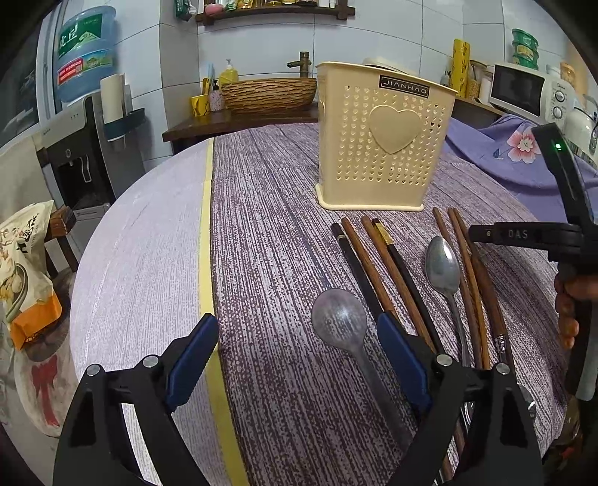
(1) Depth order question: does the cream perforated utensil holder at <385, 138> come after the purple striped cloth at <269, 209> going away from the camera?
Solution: No.
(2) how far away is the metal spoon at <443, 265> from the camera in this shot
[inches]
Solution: Roughly 6.4 inches from the viewpoint.
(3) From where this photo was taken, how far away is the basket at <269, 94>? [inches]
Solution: 25.4 inches, roughly.
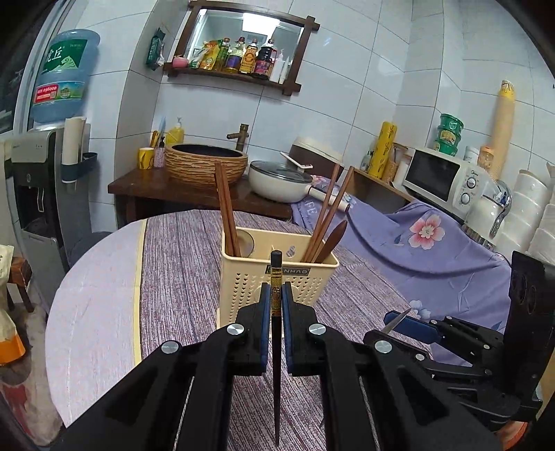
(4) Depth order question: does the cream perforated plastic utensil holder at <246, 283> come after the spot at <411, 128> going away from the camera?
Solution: No.
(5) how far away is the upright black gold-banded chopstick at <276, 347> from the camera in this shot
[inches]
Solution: Roughly 4.2 inches from the viewpoint.
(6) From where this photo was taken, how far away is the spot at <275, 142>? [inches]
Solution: 45.6 inches, roughly.
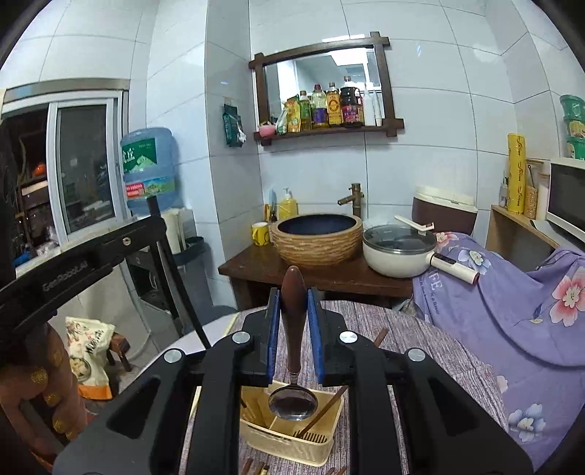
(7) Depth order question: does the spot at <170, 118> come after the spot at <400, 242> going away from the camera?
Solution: Yes.
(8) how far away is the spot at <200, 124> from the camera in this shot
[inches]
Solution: Roughly 33.0 inches from the viewpoint.
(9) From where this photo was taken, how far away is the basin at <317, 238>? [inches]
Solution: 30.8 inches, roughly.
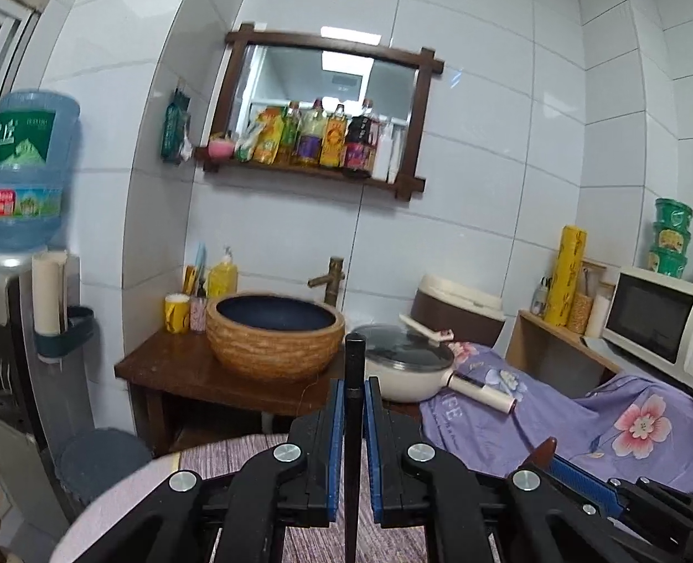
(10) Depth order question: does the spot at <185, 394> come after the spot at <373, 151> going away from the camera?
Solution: No.
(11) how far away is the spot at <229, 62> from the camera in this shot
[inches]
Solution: Roughly 38.5 inches from the viewpoint.
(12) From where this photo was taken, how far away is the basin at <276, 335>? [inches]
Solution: 29.7 inches, roughly.
